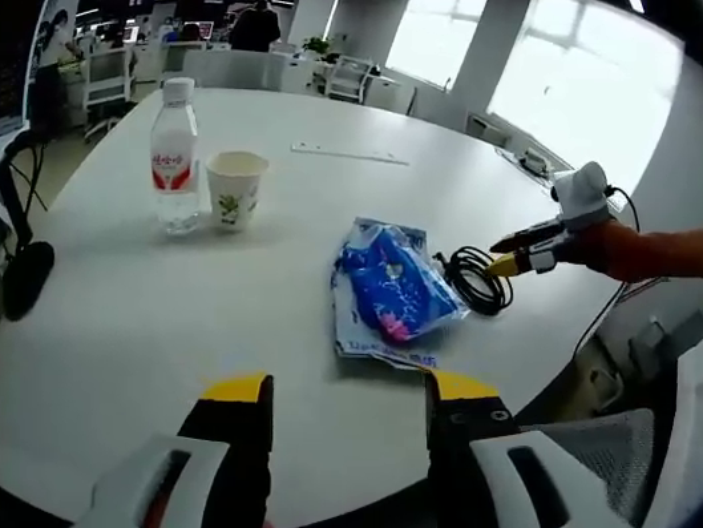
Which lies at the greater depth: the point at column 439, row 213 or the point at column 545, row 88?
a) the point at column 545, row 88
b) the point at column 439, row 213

a)

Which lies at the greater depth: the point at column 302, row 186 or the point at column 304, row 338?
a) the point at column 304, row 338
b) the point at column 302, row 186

b)

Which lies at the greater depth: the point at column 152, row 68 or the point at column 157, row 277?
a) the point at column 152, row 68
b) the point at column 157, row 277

a)

